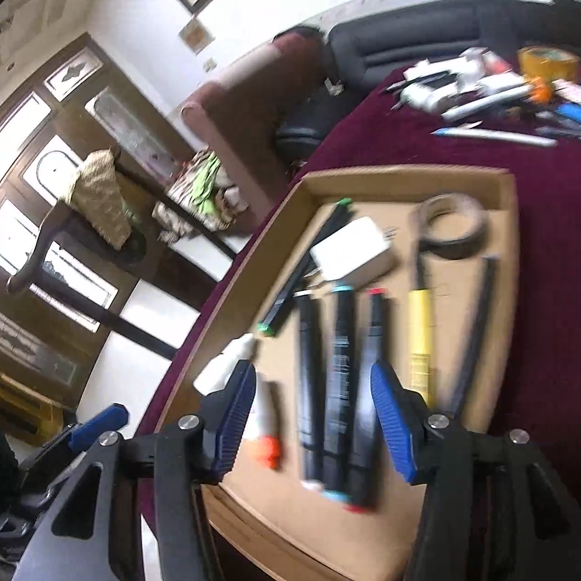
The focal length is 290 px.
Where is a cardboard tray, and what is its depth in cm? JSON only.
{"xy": [299, 535], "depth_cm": 13.4}
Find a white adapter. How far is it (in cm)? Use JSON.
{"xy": [358, 254], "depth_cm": 20.6}
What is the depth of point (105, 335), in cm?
226.8
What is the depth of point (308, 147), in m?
1.134
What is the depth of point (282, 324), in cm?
23.7
